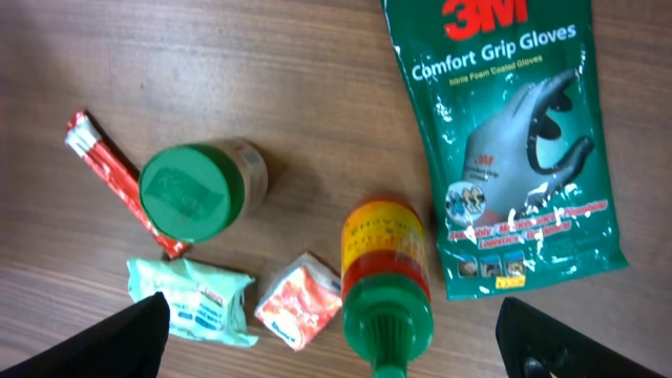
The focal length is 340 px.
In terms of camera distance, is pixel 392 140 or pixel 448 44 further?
pixel 392 140

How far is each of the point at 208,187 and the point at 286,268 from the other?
125mm

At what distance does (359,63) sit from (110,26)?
0.217 m

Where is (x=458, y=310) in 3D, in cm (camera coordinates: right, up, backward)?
(11.3, -11.0, -30.5)

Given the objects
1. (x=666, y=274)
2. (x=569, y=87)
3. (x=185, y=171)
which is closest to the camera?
(x=185, y=171)

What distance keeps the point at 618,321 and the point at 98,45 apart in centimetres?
51.1

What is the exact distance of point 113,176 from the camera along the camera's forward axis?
30.8 cm

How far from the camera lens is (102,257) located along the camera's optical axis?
34.0 centimetres

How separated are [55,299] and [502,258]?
1.456 feet

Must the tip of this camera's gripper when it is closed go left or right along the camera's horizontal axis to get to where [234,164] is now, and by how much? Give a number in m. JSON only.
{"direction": "left", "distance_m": 0.068}

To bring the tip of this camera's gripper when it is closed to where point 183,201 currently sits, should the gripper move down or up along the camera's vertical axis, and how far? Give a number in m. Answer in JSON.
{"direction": "up", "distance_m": 0.026}

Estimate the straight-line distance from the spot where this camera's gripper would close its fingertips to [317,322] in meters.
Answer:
0.215

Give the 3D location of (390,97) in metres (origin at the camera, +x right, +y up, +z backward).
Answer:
(0.046, 0.073, -0.274)

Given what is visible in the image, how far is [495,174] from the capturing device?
0.836ft

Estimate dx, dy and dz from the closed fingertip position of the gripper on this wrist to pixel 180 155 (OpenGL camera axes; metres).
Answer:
(-0.098, 0.056, -0.123)

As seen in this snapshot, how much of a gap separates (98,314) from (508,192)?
0.414 m

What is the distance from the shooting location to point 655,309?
284 mm

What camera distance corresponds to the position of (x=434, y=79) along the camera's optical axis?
0.251 meters

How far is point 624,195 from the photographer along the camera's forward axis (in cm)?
26.8

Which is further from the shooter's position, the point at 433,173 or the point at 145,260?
the point at 145,260

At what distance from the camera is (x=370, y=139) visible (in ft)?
0.928

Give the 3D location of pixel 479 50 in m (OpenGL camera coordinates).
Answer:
(0.105, 0.099, -0.243)

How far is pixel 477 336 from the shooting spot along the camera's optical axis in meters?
0.308

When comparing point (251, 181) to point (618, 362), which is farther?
point (251, 181)

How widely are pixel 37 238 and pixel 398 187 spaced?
36.6cm

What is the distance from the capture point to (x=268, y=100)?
0.286 m

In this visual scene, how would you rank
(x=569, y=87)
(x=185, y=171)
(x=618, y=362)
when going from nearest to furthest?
(x=618, y=362), (x=185, y=171), (x=569, y=87)
